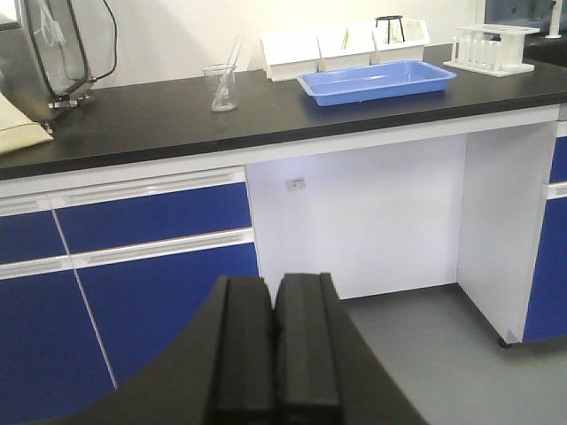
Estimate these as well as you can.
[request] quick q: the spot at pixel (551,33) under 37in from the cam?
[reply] No.
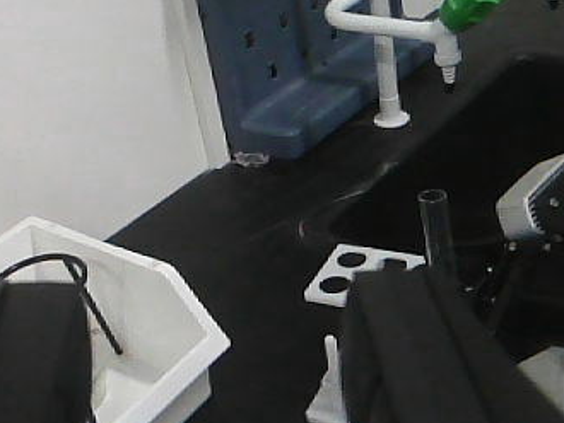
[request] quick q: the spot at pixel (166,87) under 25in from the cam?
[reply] No.
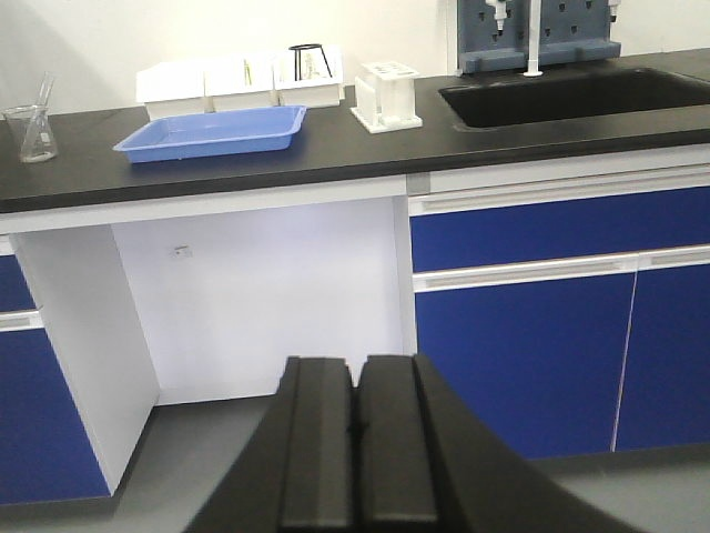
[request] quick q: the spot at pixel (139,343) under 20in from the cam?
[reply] No.
